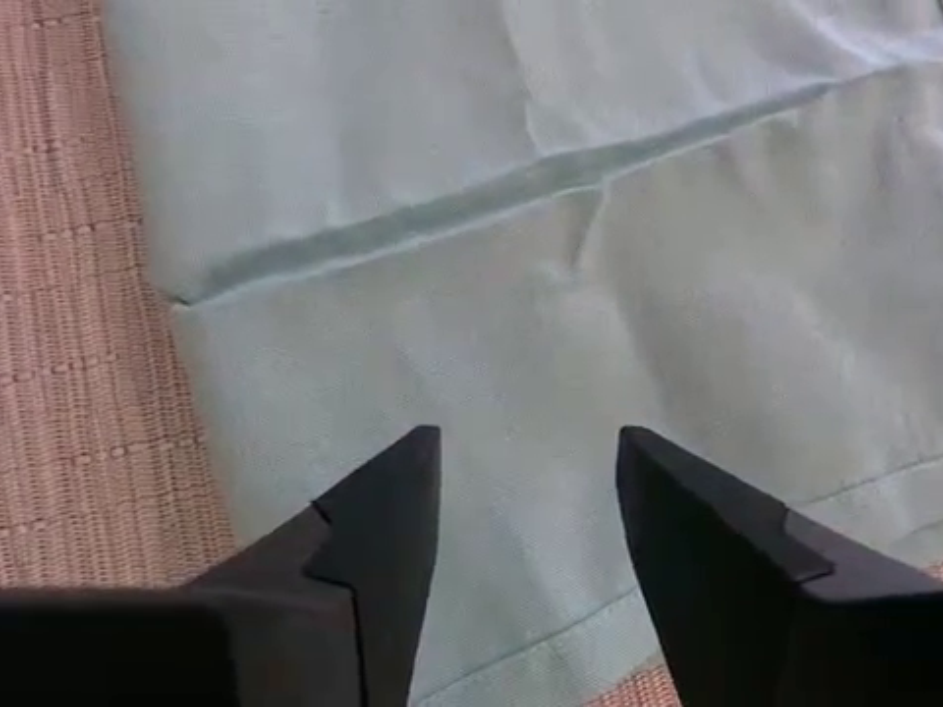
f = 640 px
tool tip to the cloth near <543, 222>, distance please
Round it. Say it as you would aloud. -> seven centimetres
